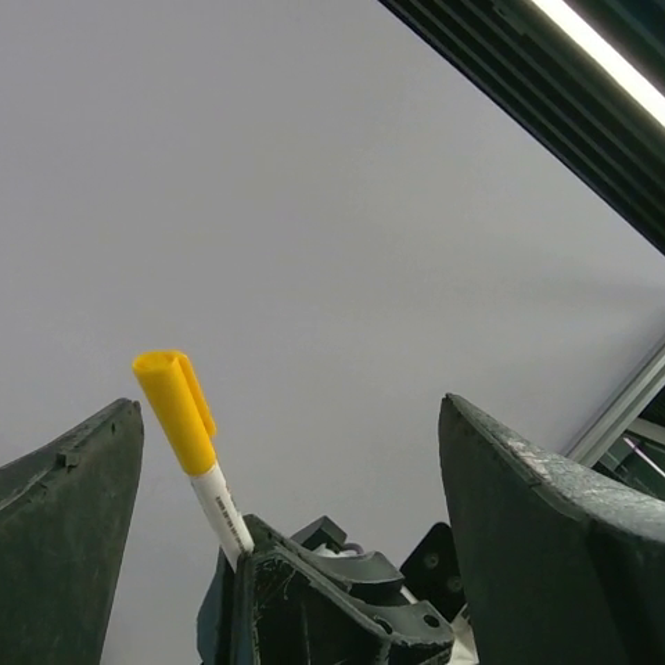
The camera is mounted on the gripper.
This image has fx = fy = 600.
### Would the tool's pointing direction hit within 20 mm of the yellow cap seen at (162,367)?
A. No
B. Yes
A. No

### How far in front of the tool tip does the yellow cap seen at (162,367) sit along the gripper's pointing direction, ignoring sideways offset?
0.013 m.

